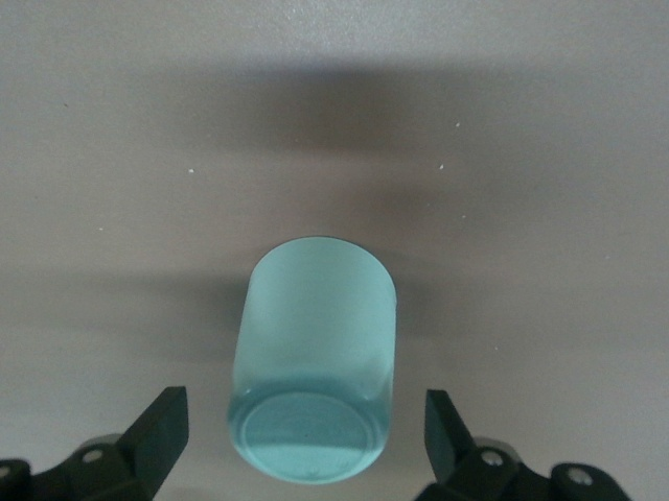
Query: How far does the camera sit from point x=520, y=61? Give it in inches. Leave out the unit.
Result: 6.1
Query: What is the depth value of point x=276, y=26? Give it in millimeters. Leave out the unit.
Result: 154
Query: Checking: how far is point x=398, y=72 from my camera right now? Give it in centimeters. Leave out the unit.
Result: 16.0
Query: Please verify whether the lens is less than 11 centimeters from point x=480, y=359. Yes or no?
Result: No
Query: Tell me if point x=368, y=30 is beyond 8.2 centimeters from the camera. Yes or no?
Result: Yes
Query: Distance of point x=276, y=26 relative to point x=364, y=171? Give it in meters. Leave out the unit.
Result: 0.067
